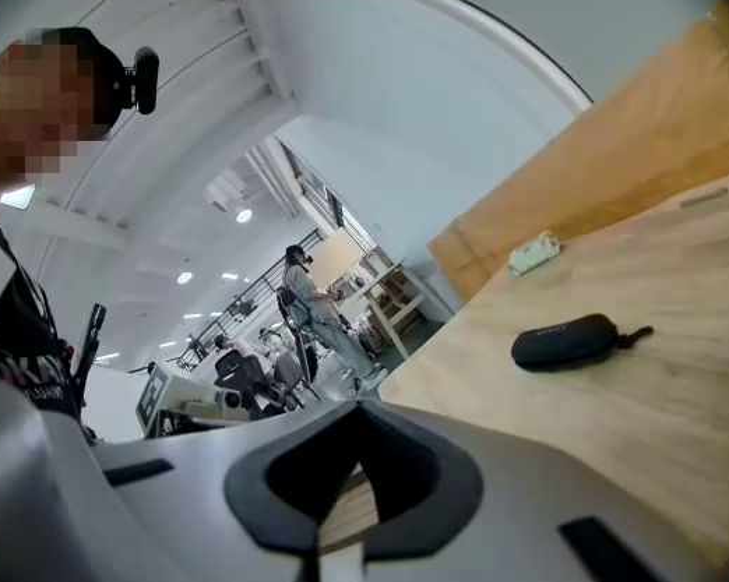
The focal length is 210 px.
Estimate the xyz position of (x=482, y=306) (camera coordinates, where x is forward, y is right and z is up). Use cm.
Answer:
(61.3, 37.1, -4.7)

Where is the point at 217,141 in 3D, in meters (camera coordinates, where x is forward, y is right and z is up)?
(1.340, -1.238, 1.275)

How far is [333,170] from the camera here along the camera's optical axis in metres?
2.055

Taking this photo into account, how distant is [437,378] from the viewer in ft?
1.551

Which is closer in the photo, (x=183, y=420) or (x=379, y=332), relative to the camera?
(x=183, y=420)

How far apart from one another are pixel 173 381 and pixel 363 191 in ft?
6.527

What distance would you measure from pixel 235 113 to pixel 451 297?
2.360 m

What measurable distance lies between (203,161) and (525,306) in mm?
2259

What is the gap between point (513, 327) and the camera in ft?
1.361

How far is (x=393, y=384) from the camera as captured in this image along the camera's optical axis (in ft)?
1.984

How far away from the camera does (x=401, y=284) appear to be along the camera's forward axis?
2450mm

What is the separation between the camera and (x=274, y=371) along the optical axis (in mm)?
2090

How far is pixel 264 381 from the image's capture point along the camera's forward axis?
5.965 feet

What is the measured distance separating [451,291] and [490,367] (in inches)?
45.66

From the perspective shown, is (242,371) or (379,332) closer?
(242,371)

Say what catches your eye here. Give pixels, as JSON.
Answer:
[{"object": "case", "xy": [564, 342]}]

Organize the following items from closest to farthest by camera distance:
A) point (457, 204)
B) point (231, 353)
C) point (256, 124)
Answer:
1. point (457, 204)
2. point (256, 124)
3. point (231, 353)

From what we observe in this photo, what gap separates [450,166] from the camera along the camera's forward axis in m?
0.852
